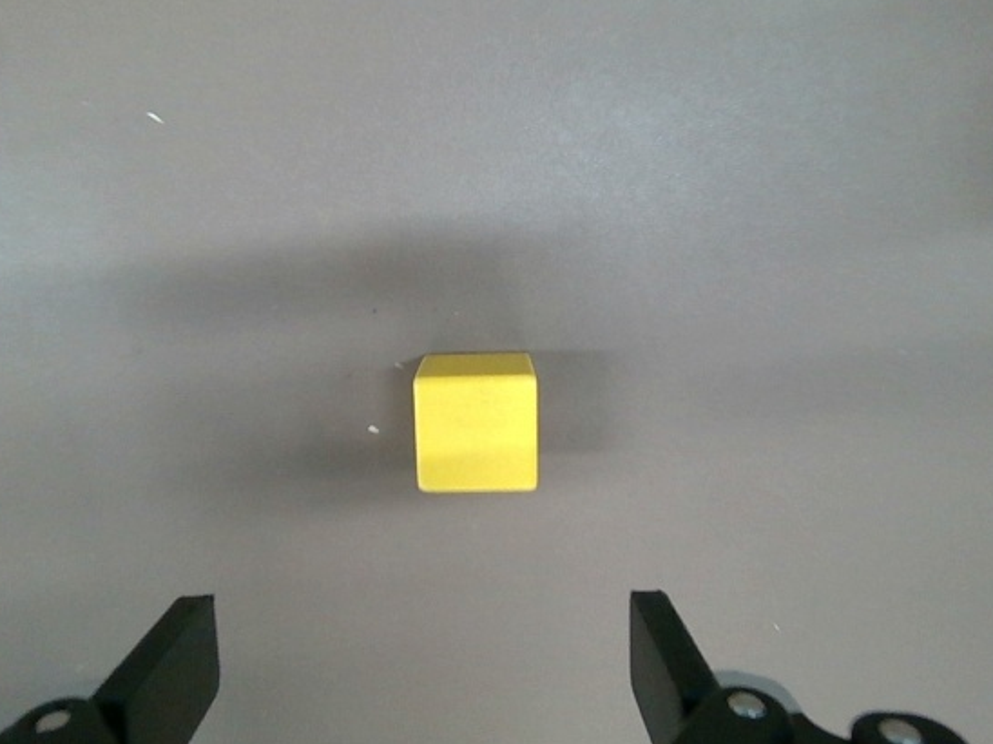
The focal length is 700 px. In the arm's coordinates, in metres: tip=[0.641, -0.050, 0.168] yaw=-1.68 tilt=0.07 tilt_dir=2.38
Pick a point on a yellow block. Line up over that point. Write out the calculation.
Yellow block: pixel (477, 422)
Going straight down, the gripper lands at: (453, 443)
Error right in the image ≈ 0.010 m
Error up in the image ≈ 0.009 m
Image right, in the arm's axes = (cos(yaw), sin(yaw)) = (cos(-1.68), sin(-1.68)) = (-0.109, -0.994)
Image up, in the arm's axes = (-sin(yaw), cos(yaw)) = (0.994, -0.109)
Move = error right * image right + error up * image up = 0.010 * (-0.109, -0.994) + 0.009 * (0.994, -0.109) = (0.008, -0.011) m
Target = tip + move = (0.641, -0.050) + (0.008, -0.011) = (0.649, -0.061) m
Length of the move = sqrt(0.008^2 + (-0.011)^2) = 0.014 m
Lined up before moving (within 0.02 m)? 0.014 < 0.02, so yes
